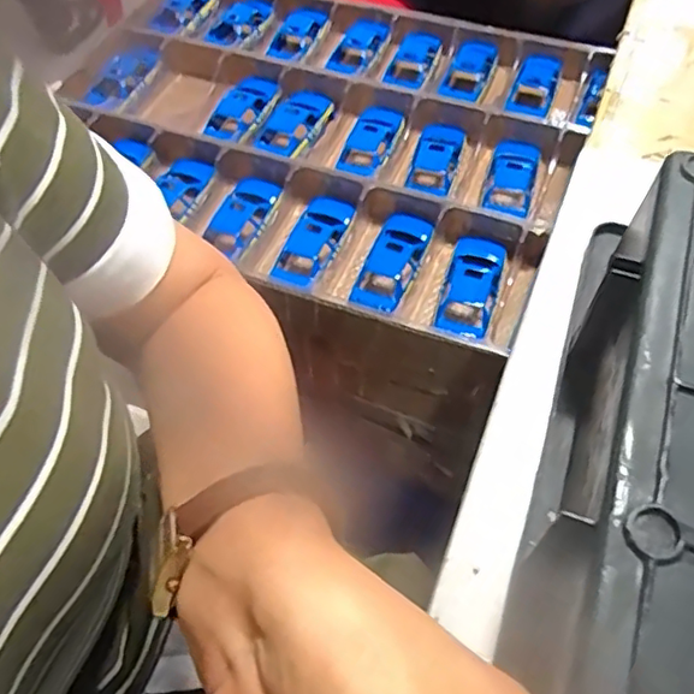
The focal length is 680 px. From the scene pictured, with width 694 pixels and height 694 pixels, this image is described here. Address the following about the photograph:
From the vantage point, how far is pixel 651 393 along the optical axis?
0.27m

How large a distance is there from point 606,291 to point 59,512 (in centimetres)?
25.4

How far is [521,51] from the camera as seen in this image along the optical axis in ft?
2.64

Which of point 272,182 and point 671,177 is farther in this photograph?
point 272,182

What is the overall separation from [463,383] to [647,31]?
1.106 feet

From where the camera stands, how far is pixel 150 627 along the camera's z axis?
39.8 cm

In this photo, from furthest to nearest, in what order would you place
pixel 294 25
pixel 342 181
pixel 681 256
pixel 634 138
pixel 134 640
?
pixel 294 25 → pixel 342 181 → pixel 634 138 → pixel 134 640 → pixel 681 256

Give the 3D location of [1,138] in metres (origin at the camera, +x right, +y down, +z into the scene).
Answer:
(-0.120, -0.072, 0.237)

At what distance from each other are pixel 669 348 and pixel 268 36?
30.71 inches

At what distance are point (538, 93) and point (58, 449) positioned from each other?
71.4 centimetres

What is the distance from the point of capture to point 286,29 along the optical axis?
2.912 ft

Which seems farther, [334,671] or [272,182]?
[272,182]

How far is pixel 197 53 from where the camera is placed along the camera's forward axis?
2.736ft

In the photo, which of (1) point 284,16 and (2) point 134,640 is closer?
(2) point 134,640

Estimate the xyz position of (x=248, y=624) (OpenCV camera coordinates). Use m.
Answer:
(-0.025, 0.071, 0.174)

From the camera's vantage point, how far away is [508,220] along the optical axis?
63.4 cm

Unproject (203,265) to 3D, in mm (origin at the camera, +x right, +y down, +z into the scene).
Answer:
(-72, -41, 342)

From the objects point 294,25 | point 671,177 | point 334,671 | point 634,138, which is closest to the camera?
point 334,671

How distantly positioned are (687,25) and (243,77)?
1.599 ft

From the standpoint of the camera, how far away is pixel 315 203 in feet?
2.30

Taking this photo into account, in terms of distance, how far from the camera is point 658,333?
0.917 ft

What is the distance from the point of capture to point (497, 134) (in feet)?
2.40

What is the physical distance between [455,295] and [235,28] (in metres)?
0.53
